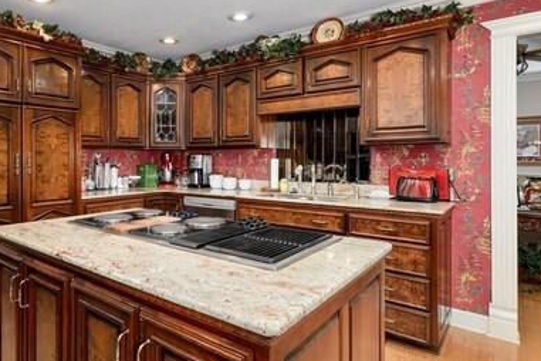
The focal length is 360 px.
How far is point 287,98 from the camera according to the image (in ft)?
11.3

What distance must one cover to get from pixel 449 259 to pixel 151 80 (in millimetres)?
3335

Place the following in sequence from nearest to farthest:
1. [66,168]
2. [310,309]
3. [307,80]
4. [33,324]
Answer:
1. [310,309]
2. [33,324]
3. [66,168]
4. [307,80]

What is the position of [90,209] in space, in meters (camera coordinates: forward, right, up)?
(3.09, -1.69, -0.27)

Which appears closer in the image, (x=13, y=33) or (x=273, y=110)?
(x=13, y=33)

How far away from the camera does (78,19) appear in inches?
114

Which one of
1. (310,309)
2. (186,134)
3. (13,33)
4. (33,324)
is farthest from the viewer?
(186,134)

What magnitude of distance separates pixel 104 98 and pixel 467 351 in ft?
12.2

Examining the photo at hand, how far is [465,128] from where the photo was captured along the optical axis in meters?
3.12

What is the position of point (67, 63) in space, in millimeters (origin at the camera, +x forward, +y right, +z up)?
(2737, -1737, 1004)

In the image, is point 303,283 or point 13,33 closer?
point 303,283

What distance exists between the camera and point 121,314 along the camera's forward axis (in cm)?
105

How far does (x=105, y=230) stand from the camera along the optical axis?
1576 millimetres

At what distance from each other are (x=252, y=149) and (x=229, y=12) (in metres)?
1.54

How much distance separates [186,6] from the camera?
284cm

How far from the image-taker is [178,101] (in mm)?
4070

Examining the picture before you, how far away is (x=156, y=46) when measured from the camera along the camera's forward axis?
3.83m

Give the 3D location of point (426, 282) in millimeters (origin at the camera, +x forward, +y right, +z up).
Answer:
(2693, 984, -661)

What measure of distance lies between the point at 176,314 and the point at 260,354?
261 millimetres

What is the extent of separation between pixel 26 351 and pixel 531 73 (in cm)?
710

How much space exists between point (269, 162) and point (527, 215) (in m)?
2.47

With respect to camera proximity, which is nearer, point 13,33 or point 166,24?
point 13,33

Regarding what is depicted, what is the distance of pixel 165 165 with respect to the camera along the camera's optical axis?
4515 millimetres
